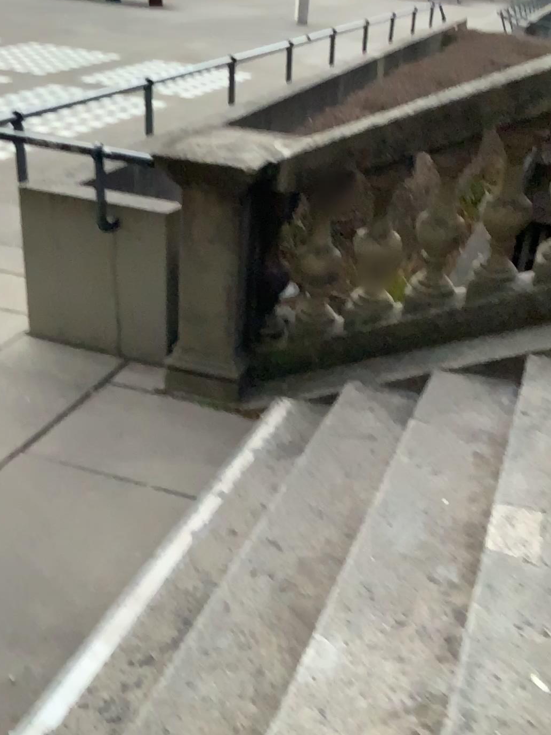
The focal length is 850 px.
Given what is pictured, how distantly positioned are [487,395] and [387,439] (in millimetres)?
429

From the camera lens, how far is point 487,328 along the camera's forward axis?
11.6 feet

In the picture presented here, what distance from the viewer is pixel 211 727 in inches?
79.8

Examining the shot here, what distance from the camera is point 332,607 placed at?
2.21m

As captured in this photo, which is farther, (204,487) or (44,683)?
(204,487)

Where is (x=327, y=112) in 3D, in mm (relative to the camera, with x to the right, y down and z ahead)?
(222, -1084, 3571)

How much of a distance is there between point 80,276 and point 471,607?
2732 millimetres

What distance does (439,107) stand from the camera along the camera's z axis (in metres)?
3.22

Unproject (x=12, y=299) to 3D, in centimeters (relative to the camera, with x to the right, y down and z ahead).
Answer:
(-145, -37, 477)

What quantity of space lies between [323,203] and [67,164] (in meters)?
1.24

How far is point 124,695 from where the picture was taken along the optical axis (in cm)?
225

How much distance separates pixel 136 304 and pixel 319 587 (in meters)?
2.07

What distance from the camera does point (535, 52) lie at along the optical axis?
3.12 metres

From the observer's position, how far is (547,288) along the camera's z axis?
3415 mm

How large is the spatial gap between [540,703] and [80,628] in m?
1.43

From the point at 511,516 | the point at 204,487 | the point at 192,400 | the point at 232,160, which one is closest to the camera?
the point at 511,516

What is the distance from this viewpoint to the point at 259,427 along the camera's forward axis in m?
3.59

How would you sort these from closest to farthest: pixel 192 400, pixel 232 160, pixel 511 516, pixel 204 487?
pixel 511 516
pixel 204 487
pixel 232 160
pixel 192 400

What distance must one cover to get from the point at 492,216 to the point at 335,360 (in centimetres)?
95

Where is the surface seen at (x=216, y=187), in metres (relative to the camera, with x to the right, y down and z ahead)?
(-0.25, -0.74, 3.52)

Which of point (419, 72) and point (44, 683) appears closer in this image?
point (44, 683)

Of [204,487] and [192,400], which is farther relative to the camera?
[192,400]

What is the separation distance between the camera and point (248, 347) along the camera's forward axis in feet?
12.9
